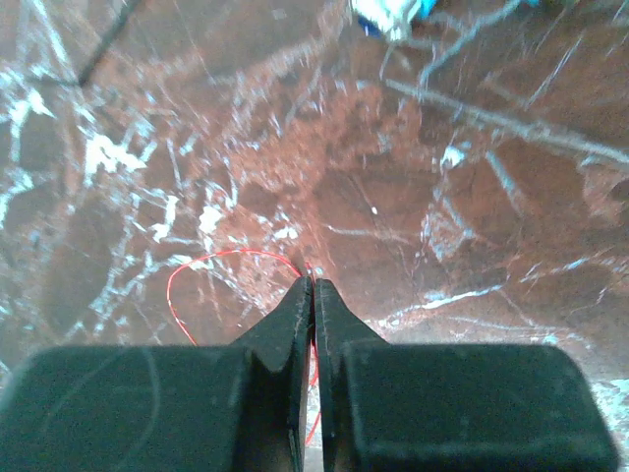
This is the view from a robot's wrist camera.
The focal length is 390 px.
Q1. What's the camera depth reading for the point at (201, 33) (inches)? A rough figure will do.
A1. 10

Q2. Which lies at the greater depth: the point at (385, 225) or the point at (600, 85)?
A2. point at (385, 225)

Q3. Need depth of the point at (263, 83) from the camera. Give it in inches. A rough figure will do.
A3. 10

Q4. How much distance separates the camera from the point at (485, 212) (inches)? A rough figure will do.
A4. 8

Q5. Need depth of the point at (274, 26) from the camera. Give it in inches. A rough figure will do.
A5. 9

